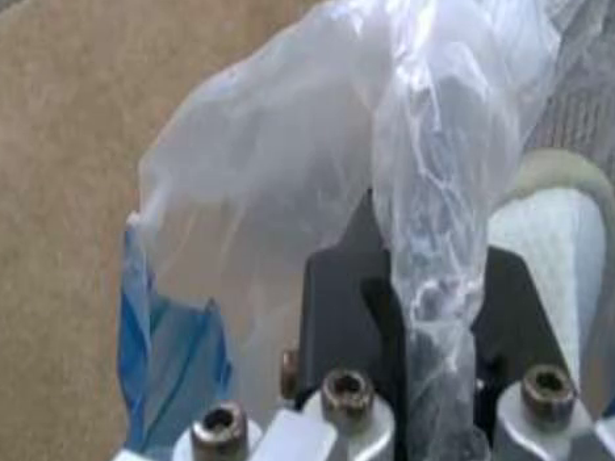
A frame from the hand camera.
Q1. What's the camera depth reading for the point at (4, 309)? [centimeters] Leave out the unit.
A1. 55.8

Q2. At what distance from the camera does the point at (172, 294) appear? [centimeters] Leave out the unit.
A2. 17.9

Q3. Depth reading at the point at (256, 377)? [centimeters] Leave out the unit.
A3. 17.2

